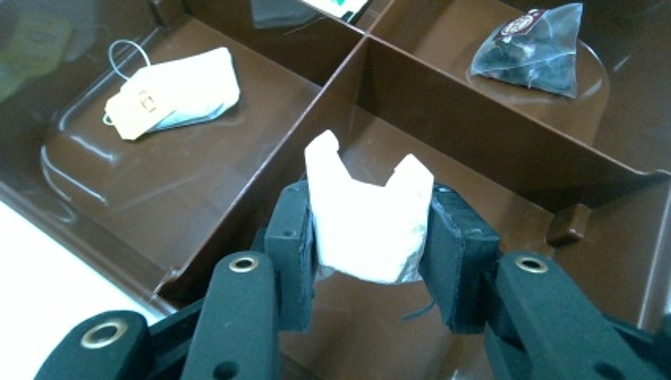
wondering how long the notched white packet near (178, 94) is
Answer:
6.5 cm
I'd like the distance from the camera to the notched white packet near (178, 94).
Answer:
17.3 cm
